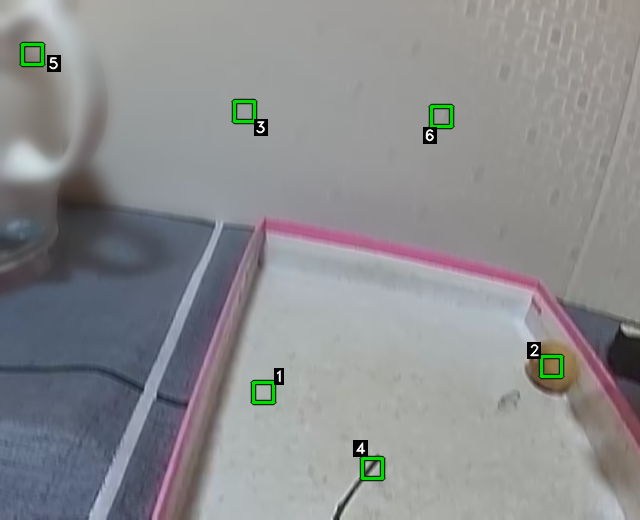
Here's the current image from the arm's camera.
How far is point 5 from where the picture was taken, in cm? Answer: That's 26.6cm.
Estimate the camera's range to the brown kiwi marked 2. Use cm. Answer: About 29.4cm.
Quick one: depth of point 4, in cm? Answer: Depth: 21.3cm.
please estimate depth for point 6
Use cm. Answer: 40.1cm.
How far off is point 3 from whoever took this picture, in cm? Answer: Maybe 39.9cm.
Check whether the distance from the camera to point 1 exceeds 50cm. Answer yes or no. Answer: No
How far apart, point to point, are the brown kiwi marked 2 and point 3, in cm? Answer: Approximately 25.3cm.
